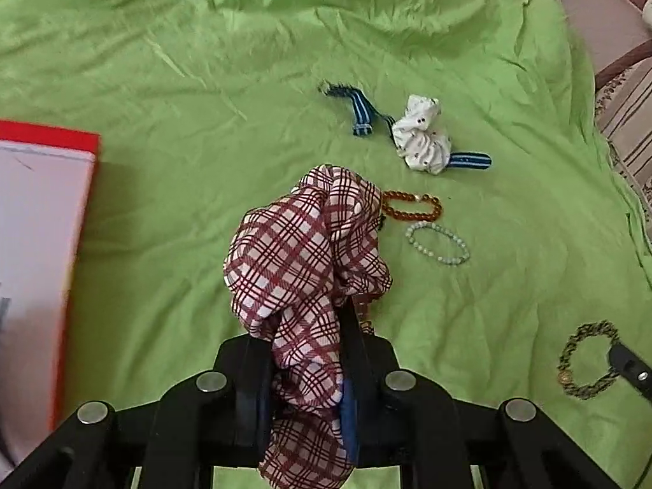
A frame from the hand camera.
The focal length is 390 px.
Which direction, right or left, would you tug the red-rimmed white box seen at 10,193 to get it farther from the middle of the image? Left
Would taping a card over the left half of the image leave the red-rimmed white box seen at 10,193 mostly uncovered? No
